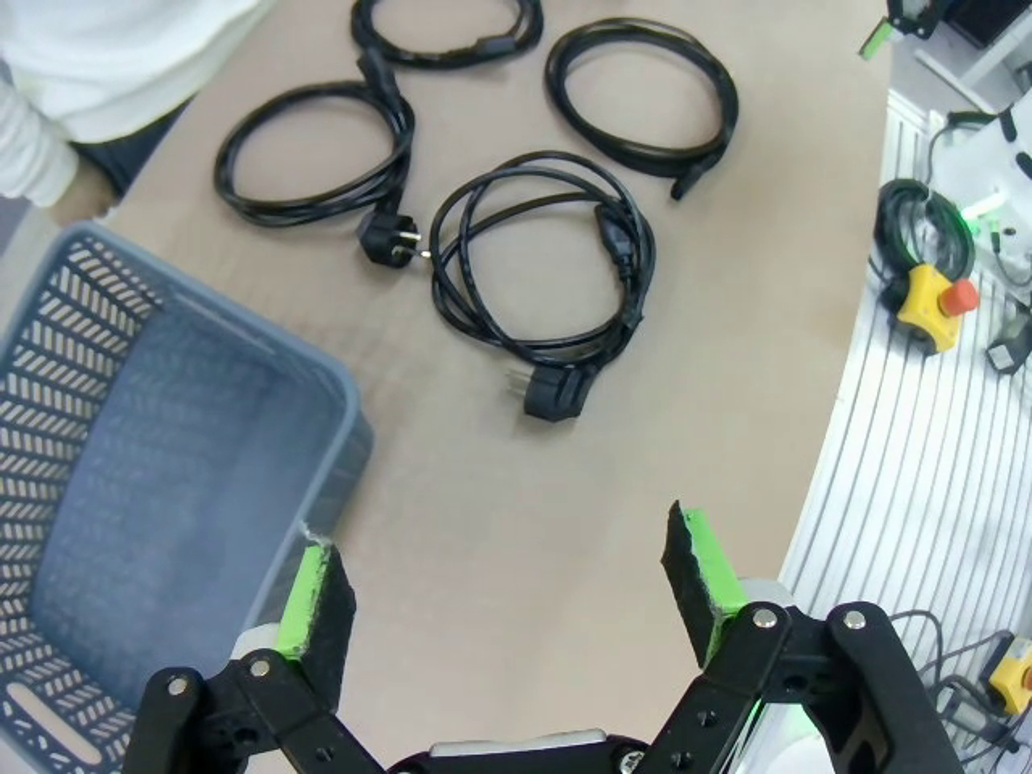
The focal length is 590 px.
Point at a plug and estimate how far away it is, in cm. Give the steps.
Location: (389, 234)
Opposite edges: (365, 250), (416, 226)
Apparent span = √((416 − 365)² + (250 − 226)²) = 56 px
Actual span ≈ 3.9 cm
Distance from the camera = focal length × actual span ÷ apparent span = 590 × 3.9 ÷ 56 = 41.1 cm
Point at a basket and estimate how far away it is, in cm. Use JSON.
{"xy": [181, 439], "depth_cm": 36.5}
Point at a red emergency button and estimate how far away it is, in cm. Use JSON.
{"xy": [958, 299], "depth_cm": 50.7}
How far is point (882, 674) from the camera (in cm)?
7.5
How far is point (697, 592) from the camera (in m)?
0.113
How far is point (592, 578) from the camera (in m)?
0.377
